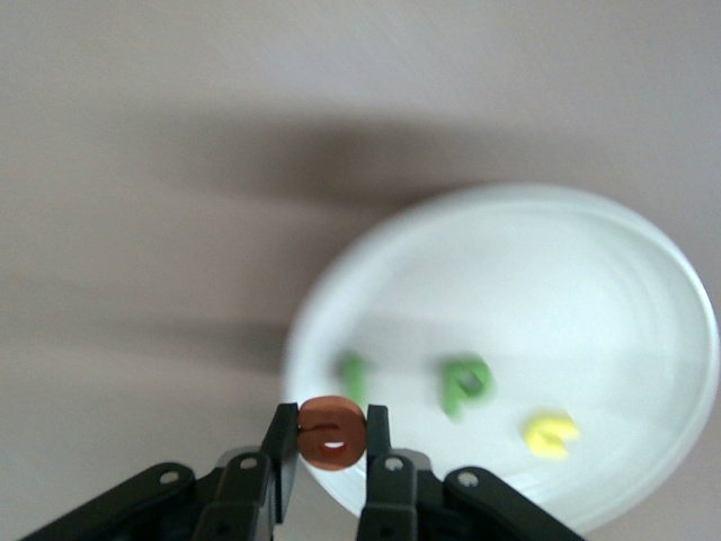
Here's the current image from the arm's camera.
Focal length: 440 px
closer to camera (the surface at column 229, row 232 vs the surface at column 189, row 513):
surface at column 189, row 513
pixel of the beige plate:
column 630, row 338
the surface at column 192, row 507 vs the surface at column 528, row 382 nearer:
surface at column 192, row 507
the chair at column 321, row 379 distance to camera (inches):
Can't see any chair
